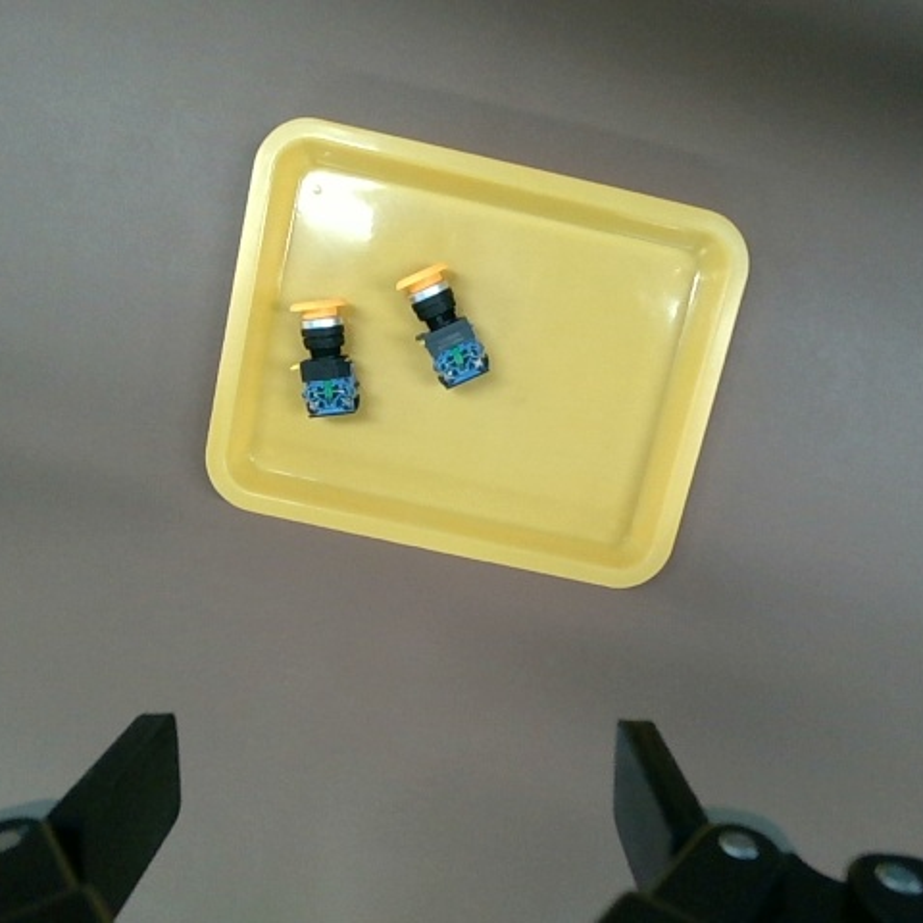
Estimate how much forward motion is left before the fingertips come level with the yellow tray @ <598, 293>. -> 37.6cm.
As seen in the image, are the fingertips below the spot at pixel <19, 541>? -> Yes.
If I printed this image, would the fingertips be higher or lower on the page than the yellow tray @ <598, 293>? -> Lower.
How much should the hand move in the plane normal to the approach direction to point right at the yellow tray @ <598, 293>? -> Right: 11.7cm, up: 13.7cm.
